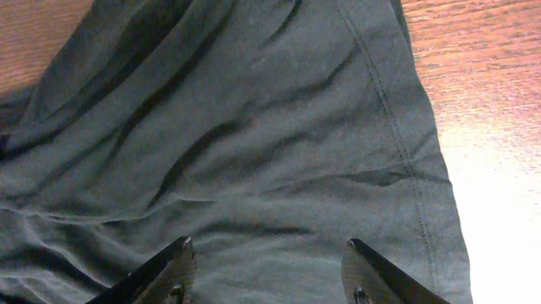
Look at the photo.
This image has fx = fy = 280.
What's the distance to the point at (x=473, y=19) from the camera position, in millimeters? 146 millimeters
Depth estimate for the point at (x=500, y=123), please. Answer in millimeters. 157 millimeters
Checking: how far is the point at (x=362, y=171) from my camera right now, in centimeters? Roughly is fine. 18 centimeters
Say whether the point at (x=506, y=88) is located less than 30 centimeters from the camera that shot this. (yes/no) yes
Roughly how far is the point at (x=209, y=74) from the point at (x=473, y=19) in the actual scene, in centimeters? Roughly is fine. 16 centimeters
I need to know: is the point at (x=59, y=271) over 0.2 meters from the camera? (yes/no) yes
